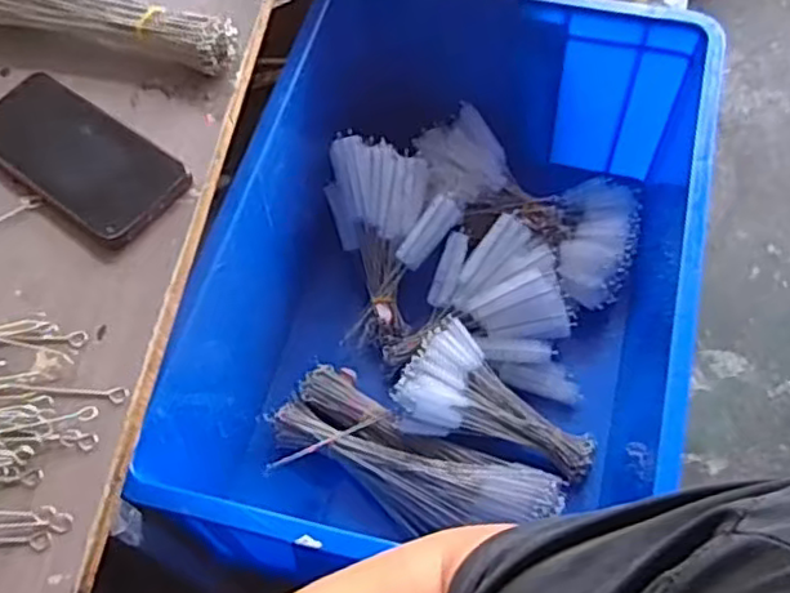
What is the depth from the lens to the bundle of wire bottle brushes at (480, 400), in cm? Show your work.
Edges: (424, 337), (581, 480)
Physical size across the line of sight ~ 21.9 cm
Size in pixels = sqrt((581 - 424)**2 + (480 - 337)**2) = 212 px
Focal length ~ 790 px
Depth = focal length * physical size / size in pixels = 790 * 21.9 / 212 = 81.6 cm
